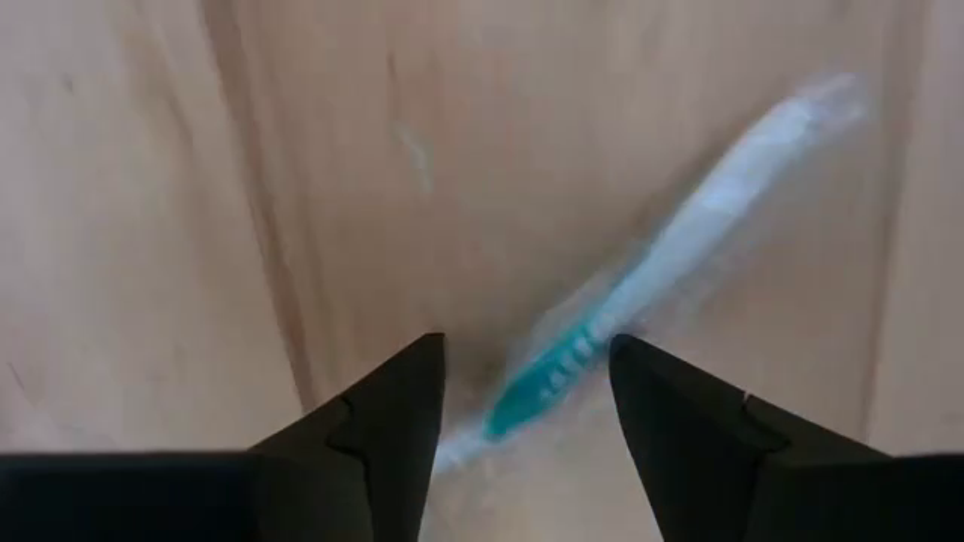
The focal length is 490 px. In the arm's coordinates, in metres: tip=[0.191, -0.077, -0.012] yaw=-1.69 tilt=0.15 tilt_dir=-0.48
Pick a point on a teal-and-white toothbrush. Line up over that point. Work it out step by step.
Teal-and-white toothbrush: pixel (633, 286)
Going straight down, the gripper lands at: (528, 353)
Gap right in the image ≈ 0.024 m
Gap up in the image ≈ 0.016 m
Image right, in the arm's axes = (cos(yaw), sin(yaw)) = (cos(-1.69), sin(-1.69)) = (-0.119, -0.993)
Image up, in the arm's axes = (-sin(yaw), cos(yaw)) = (0.993, -0.119)
Move = gap right × image right + gap up × image up = 0.024 × (-0.119, -0.993) + 0.016 × (0.993, -0.119) = (0.013, -0.026) m
New position = tip + move = (0.191, -0.077) + (0.013, -0.026) = (0.204, -0.103) m
Length of the move = √(0.013² + (-0.026)²) = 0.029 m
Lined up before the move (within 0.02 m)? 0.029 ≥ 0.02, so no
